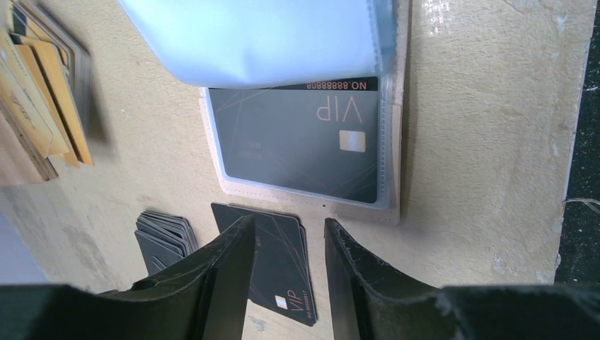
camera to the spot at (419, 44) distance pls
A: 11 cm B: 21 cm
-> A: 11 cm
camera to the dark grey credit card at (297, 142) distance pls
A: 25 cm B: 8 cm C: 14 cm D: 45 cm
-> C: 14 cm
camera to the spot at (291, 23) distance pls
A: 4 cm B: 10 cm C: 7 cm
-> B: 10 cm
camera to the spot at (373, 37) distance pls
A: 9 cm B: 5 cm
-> A: 9 cm
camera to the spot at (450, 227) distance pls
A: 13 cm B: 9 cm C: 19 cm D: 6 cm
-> A: 13 cm
